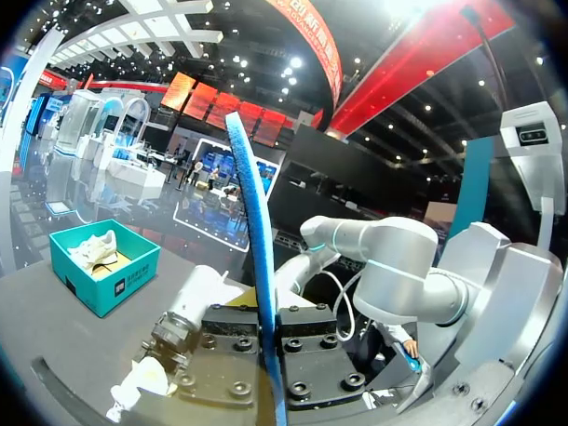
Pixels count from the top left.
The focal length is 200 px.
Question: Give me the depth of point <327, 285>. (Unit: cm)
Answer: Estimated at 243.6 cm.

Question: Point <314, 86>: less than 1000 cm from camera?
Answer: yes

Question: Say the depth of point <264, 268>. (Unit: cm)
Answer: The depth is 8.3 cm.

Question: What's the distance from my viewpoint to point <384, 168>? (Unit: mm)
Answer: It's 2366 mm away.

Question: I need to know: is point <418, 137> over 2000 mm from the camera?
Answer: yes

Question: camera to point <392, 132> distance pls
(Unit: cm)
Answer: Looks like 525.4 cm.

